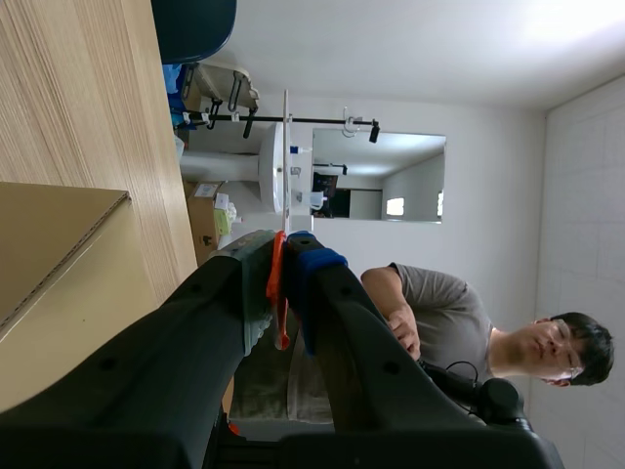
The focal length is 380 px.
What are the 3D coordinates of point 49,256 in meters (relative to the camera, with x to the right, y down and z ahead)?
(-0.089, 0.008, 0.125)

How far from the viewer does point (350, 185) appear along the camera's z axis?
8.788 ft

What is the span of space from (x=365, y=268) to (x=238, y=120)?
125.2 centimetres

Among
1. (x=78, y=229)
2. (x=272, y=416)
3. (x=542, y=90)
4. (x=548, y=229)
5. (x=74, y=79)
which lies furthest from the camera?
(x=548, y=229)

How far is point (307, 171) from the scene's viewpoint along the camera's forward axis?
246.0cm

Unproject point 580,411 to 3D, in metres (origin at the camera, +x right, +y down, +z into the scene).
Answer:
(1.428, 0.977, 2.051)

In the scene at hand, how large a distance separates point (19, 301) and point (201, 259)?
221.1 cm

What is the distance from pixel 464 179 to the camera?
244.5cm

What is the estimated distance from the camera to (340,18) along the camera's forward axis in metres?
1.527

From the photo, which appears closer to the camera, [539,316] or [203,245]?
[203,245]

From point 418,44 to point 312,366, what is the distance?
4.770 feet

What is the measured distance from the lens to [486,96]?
223.5cm

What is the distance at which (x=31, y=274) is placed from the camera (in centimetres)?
11.8

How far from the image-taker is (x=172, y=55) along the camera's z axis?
473 mm

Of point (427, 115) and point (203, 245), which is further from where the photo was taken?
point (427, 115)

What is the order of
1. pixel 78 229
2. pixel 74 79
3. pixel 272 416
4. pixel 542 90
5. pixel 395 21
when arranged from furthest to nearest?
pixel 542 90 → pixel 395 21 → pixel 272 416 → pixel 74 79 → pixel 78 229

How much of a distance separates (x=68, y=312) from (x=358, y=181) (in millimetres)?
2614

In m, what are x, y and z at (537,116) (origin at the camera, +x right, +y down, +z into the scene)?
(1.396, -0.736, 2.407)

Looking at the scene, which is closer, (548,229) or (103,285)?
(103,285)

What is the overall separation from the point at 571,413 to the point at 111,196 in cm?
268.1

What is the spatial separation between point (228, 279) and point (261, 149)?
2.201m

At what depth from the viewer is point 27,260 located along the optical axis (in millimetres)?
123

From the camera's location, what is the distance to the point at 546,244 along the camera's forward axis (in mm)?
2375
